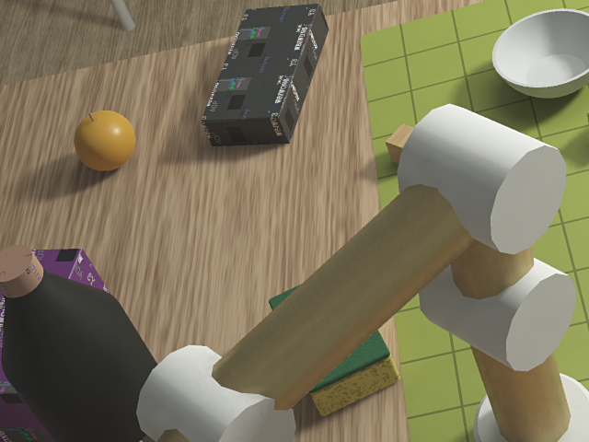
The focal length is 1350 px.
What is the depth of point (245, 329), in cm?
116.4
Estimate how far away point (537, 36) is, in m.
1.274
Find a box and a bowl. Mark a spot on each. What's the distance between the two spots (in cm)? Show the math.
Box: at (266, 76), depth ≈ 133.0 cm
Bowl: at (545, 53), depth ≈ 127.4 cm
Difference across the image ≈ 26.5 cm
Depth difference = 133.0 − 127.4 = 5.6 cm
Straight-line distance = √(difference across the image² + depth difference²) = √(26.5² + 5.6²) = 27.1 cm
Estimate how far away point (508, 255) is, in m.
0.819
